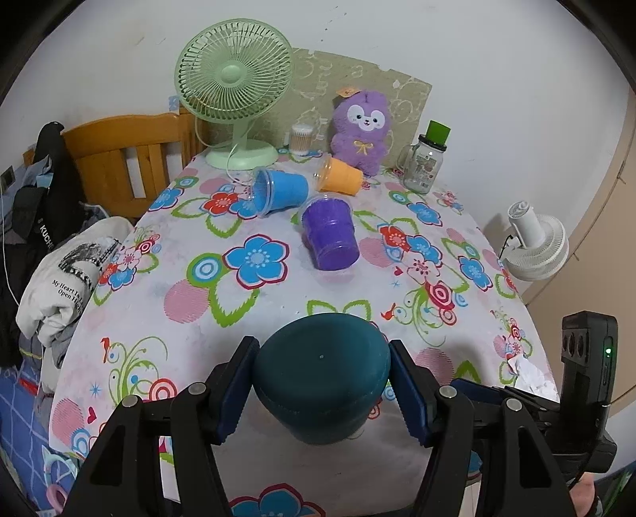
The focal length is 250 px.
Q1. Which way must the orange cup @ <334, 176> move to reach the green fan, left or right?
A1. left

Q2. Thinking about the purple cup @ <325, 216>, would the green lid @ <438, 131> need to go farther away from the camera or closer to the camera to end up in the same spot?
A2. closer

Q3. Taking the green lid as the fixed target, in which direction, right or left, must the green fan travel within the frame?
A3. right

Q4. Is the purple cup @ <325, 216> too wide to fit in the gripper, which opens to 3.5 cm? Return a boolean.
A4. true

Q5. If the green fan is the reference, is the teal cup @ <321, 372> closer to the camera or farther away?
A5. closer

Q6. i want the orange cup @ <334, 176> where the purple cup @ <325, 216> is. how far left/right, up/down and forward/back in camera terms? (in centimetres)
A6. left 1.9 cm / down 10.7 cm / back 12.3 cm

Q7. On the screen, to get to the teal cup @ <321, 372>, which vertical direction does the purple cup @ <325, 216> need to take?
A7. down

